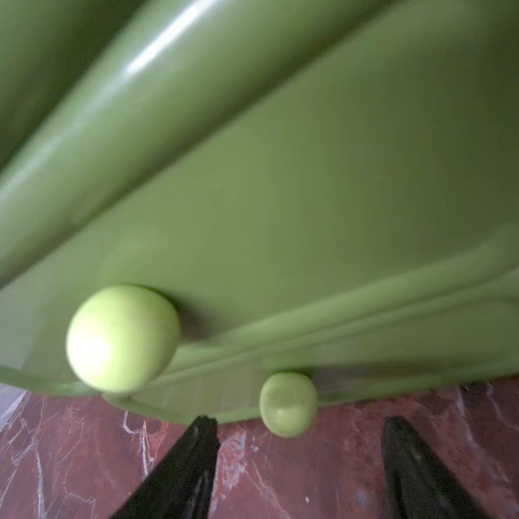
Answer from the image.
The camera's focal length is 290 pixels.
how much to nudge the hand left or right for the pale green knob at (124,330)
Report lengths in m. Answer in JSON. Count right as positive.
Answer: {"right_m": -0.038}
